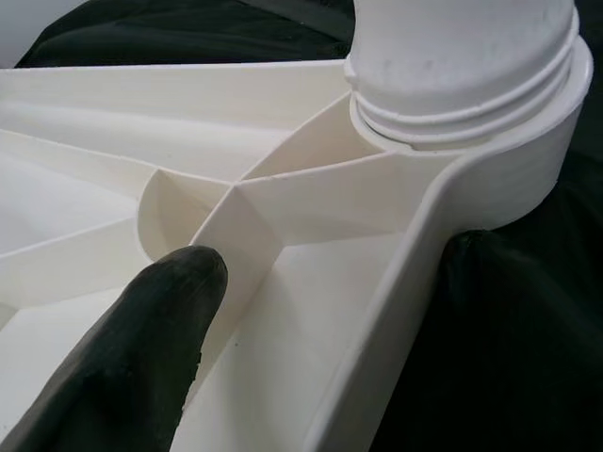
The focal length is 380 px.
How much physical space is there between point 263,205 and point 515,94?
77 mm

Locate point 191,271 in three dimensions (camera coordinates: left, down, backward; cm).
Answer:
(2.4, 1.1, -8.3)

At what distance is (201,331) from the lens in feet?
0.272

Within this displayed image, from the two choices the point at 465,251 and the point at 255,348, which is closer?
the point at 465,251

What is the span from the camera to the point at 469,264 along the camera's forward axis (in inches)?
3.21

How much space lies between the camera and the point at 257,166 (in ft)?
0.433

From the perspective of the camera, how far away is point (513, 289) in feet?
0.244

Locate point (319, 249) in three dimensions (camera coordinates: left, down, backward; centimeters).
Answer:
(-0.7, 0.9, -13.0)

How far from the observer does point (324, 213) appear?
11.5 cm

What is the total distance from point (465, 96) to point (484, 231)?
0.101 ft

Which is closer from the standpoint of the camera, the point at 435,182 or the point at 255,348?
the point at 435,182

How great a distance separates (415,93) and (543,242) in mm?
46

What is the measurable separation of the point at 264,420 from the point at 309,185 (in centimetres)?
6.8

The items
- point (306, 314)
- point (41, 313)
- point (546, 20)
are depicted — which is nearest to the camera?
point (546, 20)

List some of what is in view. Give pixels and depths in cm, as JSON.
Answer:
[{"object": "threaded socket", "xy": [462, 76], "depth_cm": 7.6}]

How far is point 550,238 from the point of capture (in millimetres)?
88

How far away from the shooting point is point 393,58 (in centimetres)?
8.3

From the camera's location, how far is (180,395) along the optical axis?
7.2cm
